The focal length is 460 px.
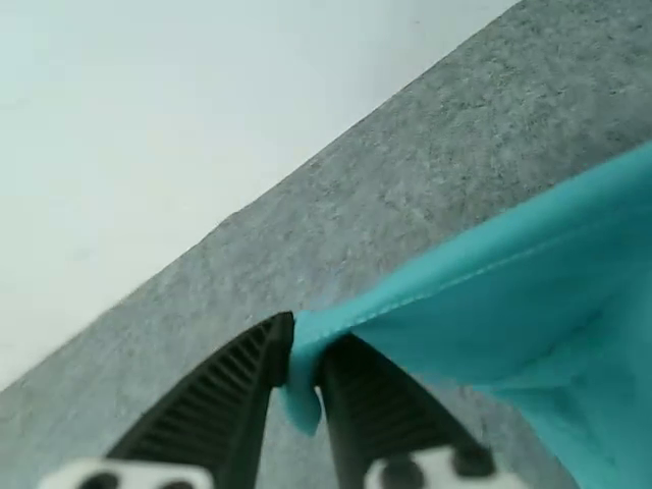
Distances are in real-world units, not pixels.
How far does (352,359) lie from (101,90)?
1.034ft

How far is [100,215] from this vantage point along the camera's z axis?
0.40m

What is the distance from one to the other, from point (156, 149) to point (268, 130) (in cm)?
9.0

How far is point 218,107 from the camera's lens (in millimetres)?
355

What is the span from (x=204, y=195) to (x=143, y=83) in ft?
0.33

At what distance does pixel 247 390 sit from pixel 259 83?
292 millimetres

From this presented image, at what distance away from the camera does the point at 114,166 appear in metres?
0.37

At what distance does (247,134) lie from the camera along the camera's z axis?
37.3cm

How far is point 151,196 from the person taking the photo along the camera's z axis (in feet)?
1.29

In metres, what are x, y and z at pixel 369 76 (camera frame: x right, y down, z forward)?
(0.040, -0.127, 0.359)

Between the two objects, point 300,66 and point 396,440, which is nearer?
point 396,440

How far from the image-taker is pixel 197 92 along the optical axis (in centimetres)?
34.6

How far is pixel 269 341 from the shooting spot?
4.65 inches

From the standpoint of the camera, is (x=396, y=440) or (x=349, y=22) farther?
(x=349, y=22)

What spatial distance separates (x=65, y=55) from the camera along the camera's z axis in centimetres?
33.2

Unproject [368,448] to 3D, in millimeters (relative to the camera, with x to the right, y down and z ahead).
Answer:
(9, 38, 84)

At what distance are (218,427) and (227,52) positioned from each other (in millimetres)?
300

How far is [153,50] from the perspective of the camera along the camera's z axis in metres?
0.33

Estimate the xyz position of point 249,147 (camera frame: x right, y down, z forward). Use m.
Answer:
(-0.056, -0.077, 0.379)

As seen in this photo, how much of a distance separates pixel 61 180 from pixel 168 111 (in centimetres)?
10.7
